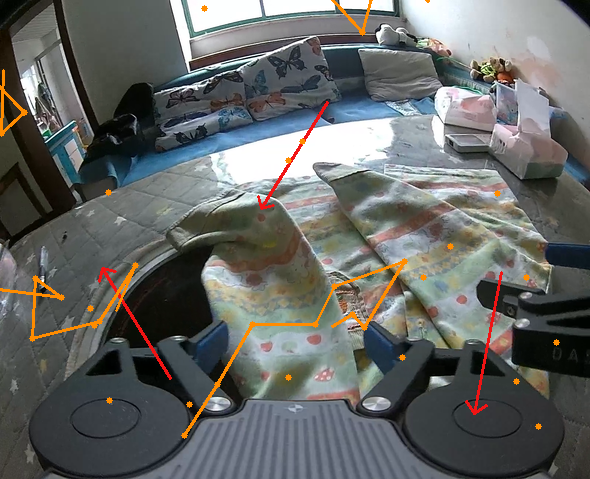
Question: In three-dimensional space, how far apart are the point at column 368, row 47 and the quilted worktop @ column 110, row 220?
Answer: roughly 2.042m

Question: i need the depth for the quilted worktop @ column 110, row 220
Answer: roughly 0.346m

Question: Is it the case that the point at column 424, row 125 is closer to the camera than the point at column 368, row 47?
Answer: yes

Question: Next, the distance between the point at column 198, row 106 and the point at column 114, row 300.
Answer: roughly 1.589m

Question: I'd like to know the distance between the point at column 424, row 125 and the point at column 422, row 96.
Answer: roughly 1.472m

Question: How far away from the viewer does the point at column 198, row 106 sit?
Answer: roughly 1.415m

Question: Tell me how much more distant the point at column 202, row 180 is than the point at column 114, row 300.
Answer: roughly 0.130m

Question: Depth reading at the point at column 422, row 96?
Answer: roughly 1.458m

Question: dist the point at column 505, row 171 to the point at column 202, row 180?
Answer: roughly 0.449m

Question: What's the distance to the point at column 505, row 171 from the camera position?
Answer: roughly 0.304m

